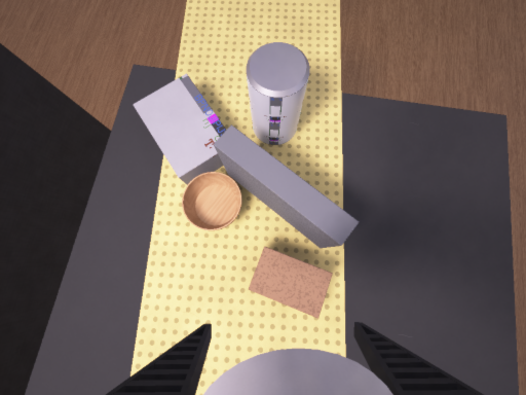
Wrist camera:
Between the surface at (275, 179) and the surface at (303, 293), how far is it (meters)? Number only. 0.133
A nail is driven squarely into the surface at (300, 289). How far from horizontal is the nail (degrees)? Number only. 90
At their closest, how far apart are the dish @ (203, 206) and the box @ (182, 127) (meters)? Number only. 0.006
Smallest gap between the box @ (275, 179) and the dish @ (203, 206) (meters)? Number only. 0.006
